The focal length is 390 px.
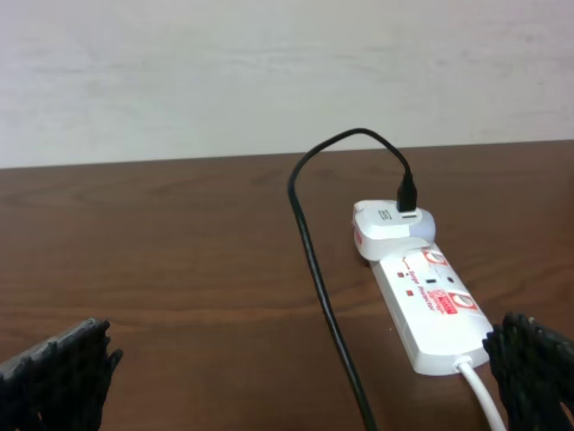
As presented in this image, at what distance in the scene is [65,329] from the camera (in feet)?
1.053

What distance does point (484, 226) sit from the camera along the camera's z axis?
0.427m

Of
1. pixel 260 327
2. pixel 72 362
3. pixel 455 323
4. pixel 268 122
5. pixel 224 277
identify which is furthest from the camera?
pixel 268 122

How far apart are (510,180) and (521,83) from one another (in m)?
0.171

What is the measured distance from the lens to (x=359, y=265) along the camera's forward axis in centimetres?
37.7

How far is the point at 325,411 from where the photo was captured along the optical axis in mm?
252

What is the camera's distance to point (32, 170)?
0.592 metres

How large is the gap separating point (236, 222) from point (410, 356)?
0.804 feet

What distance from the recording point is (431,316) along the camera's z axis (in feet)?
0.936

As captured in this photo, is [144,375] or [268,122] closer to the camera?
[144,375]

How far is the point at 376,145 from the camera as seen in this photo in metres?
0.617

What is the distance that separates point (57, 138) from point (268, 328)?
0.455 m

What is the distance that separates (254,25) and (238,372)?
0.430 m

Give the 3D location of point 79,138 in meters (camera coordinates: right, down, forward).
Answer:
(-0.303, -0.113, 0.568)

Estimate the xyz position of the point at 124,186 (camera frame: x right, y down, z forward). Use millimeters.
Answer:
(-223, -40, 535)

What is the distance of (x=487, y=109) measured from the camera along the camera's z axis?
59.5cm

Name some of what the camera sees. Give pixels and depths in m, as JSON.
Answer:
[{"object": "socket", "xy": [427, 298], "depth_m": 0.301}, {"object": "white adapter", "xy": [384, 222], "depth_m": 0.342}]
